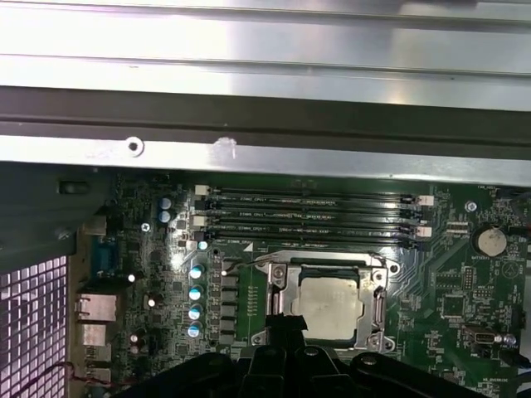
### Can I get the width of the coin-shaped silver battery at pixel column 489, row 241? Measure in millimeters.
22 mm

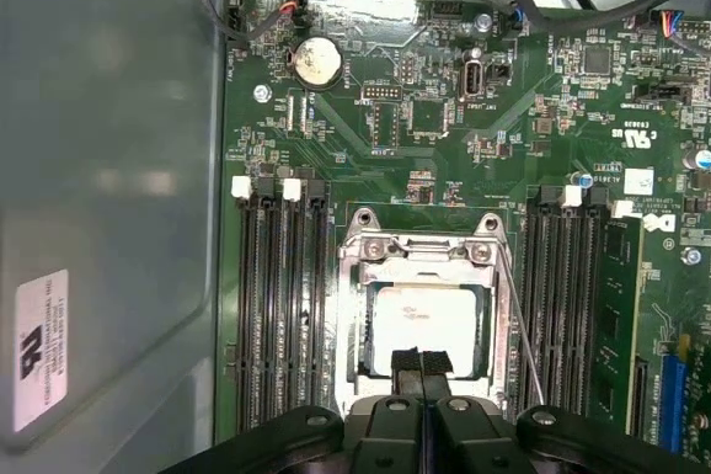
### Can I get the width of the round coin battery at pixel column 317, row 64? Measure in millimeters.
23 mm

